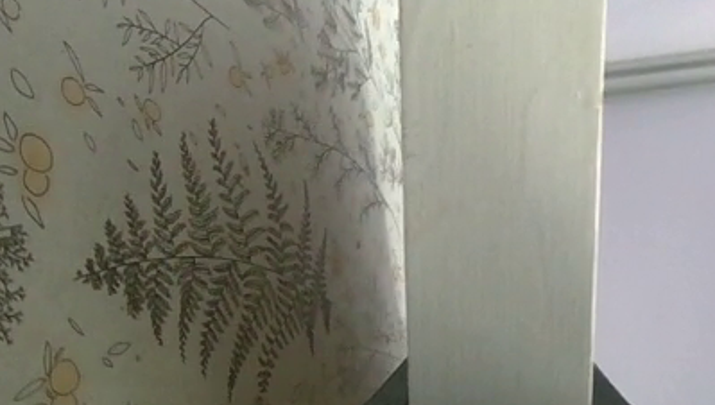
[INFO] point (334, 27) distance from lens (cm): 41.2
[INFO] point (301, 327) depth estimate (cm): 34.4
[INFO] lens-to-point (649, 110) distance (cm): 80.7
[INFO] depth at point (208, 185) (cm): 29.4
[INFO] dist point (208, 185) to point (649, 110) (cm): 64.0
